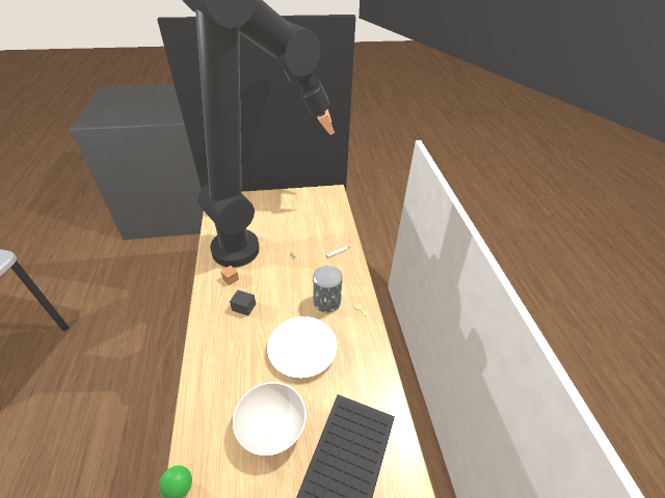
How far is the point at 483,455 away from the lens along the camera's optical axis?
1.074 m

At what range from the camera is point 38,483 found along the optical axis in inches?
51.05

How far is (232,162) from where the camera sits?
94.0 cm

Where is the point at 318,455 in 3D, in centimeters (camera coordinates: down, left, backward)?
(40.5, 2.7, -75.5)

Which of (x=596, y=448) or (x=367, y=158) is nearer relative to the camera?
(x=596, y=448)

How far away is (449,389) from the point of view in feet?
4.181

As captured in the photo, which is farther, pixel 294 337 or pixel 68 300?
pixel 68 300

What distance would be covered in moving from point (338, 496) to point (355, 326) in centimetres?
38.6

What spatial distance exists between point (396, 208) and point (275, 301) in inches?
60.04

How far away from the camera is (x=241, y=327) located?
98.3 cm

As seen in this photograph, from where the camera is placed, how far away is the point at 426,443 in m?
1.416

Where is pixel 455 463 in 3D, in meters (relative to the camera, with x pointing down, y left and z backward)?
(0.708, -0.406, -1.277)

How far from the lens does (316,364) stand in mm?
904

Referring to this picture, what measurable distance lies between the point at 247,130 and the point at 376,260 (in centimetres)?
107.7

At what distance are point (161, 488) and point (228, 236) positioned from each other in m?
0.605

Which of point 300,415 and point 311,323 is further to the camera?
point 311,323

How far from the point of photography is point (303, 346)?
0.944 m
